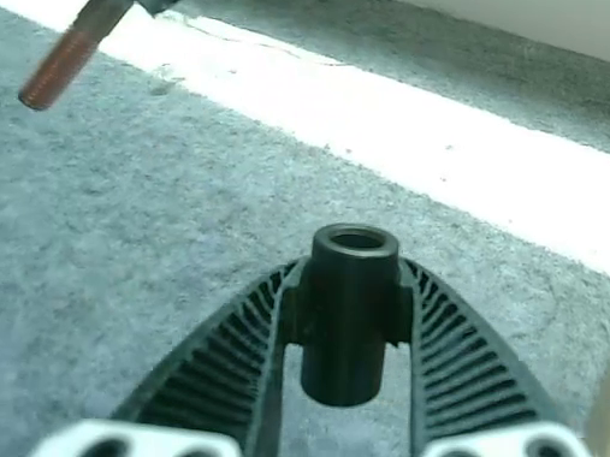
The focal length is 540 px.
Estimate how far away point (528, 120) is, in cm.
36.7
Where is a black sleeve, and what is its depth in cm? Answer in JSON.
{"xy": [350, 326], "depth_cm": 11.7}
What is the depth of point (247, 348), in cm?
9.5
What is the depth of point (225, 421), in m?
0.08
